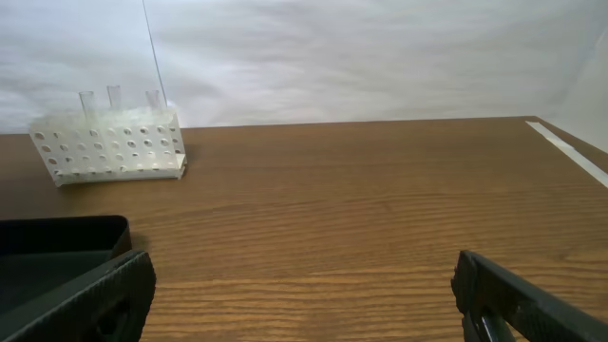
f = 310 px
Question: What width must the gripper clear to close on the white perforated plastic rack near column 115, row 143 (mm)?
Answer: 100 mm

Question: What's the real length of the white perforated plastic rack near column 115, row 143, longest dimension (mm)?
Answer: 188 mm

